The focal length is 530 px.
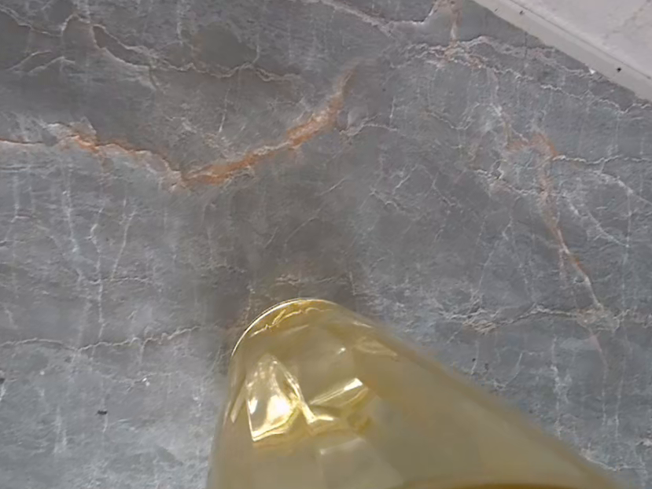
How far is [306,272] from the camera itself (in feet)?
0.726

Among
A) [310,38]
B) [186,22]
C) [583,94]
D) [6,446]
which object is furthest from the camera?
[583,94]

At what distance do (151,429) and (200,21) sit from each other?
0.151m

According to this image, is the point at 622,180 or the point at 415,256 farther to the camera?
the point at 622,180

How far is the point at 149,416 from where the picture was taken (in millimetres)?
190

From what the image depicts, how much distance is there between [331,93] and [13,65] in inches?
4.93

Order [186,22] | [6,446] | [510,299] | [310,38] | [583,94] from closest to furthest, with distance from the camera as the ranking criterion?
1. [6,446]
2. [186,22]
3. [310,38]
4. [510,299]
5. [583,94]

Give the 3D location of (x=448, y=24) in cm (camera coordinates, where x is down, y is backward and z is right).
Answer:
(-8.7, -25.7, 4.8)

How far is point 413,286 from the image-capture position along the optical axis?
24.1 cm

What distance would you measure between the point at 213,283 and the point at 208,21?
96 millimetres

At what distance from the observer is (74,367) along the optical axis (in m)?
0.180

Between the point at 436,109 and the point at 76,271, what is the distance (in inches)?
6.50

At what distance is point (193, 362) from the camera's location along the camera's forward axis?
19.9 centimetres

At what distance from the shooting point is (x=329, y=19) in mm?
234

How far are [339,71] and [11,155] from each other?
13.5 cm

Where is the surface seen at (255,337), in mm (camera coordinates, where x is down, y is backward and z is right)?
(35, -210, -29)

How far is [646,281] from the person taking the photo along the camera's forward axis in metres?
0.292

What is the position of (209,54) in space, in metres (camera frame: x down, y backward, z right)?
(-0.069, -0.212, -0.047)

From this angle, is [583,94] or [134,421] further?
[583,94]

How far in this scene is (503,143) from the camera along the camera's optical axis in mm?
264

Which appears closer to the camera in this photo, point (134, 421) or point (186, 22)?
point (134, 421)

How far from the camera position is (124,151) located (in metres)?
0.195

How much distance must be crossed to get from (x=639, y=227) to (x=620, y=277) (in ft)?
0.080
